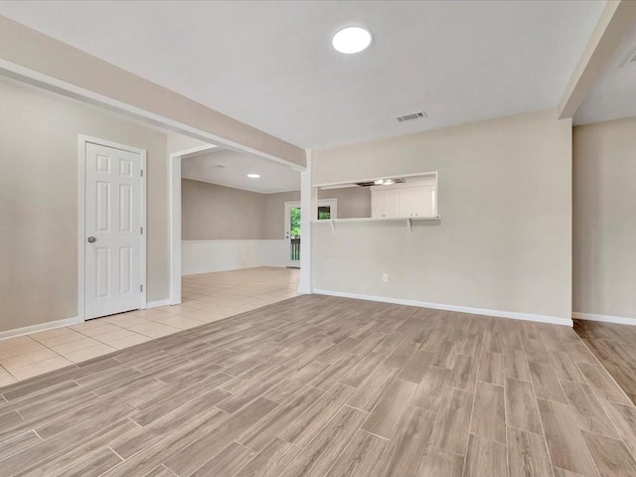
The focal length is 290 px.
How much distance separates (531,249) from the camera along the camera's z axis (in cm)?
345

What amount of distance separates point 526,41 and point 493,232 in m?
2.15

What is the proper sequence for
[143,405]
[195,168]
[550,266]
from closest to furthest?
1. [143,405]
2. [550,266]
3. [195,168]

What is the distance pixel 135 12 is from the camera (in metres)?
1.90

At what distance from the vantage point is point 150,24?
6.56 feet

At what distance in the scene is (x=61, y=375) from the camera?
2.14 metres

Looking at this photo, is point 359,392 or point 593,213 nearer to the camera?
point 359,392

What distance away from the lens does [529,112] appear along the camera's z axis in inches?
135

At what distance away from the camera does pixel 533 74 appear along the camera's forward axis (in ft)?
8.54

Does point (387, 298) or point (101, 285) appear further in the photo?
point (387, 298)

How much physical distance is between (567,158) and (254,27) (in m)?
3.55

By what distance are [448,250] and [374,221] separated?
1163mm

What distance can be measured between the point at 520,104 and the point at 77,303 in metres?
5.61

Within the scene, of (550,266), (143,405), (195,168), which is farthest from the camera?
(195,168)

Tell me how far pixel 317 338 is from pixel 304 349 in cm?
30

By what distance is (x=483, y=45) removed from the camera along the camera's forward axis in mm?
2197

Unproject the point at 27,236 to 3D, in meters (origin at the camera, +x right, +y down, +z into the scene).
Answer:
(-3.08, -0.03, 3.05)

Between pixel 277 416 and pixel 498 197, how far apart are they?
3.55 metres

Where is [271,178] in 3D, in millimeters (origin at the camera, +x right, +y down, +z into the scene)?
(-1198, -1559, 7457)

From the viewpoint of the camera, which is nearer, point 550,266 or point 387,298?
point 550,266

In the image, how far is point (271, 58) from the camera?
7.80 feet

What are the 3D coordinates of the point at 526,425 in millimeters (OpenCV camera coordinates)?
(1133, 1019, 1564)

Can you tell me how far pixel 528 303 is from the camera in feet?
11.4
